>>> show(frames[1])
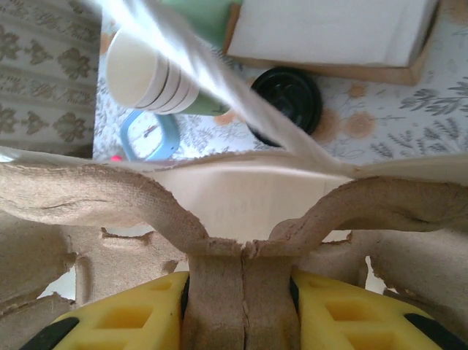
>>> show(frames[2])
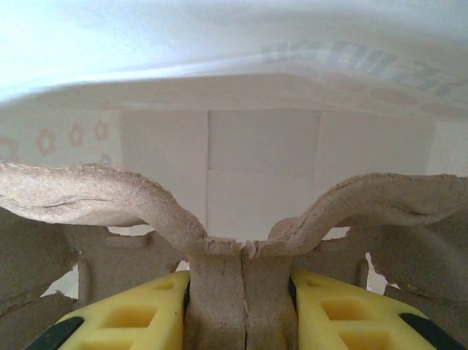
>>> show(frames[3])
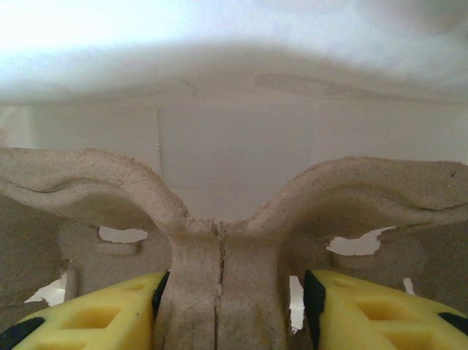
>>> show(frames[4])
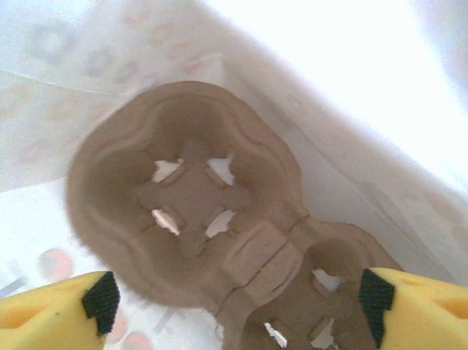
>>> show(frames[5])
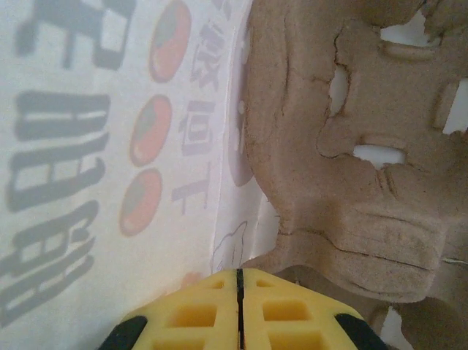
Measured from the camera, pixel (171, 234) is 79 millimeters away.
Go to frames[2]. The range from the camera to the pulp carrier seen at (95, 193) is 71 millimeters.
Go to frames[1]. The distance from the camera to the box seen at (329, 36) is 278 millimeters.
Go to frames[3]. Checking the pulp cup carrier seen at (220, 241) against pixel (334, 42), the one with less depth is the pulp cup carrier seen at (220, 241).
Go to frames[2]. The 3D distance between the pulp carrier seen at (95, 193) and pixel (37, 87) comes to 185 millimeters.
